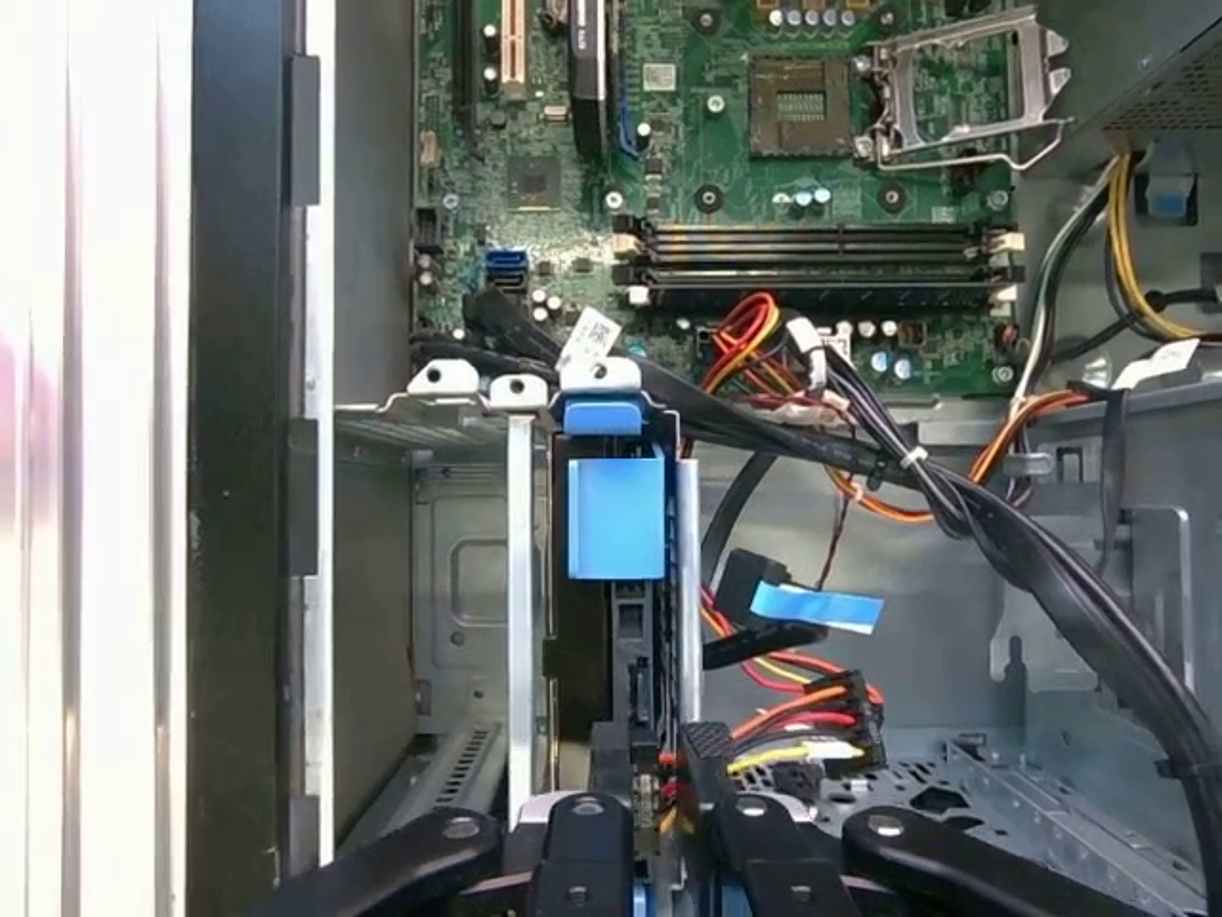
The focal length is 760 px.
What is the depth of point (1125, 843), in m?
0.232
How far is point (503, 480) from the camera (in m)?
0.317
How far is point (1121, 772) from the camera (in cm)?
25.1
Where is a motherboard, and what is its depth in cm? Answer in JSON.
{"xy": [642, 161], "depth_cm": 30.8}
